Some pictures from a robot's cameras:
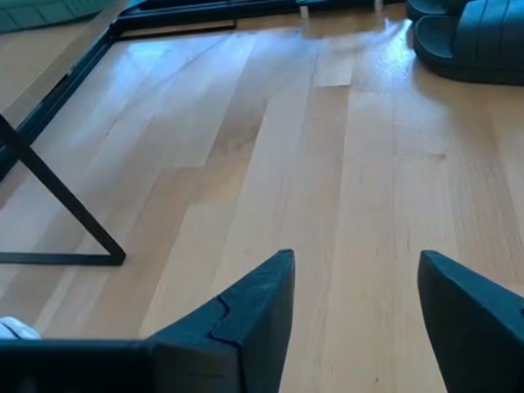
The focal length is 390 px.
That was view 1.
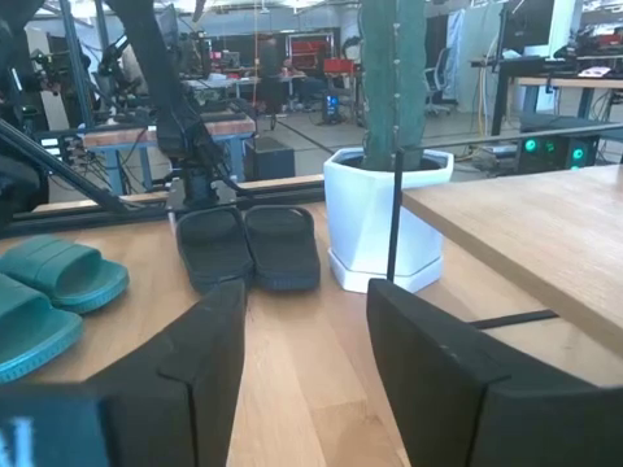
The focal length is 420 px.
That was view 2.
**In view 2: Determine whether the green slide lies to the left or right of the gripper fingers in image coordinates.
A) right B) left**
B

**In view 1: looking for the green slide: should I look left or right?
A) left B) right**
B

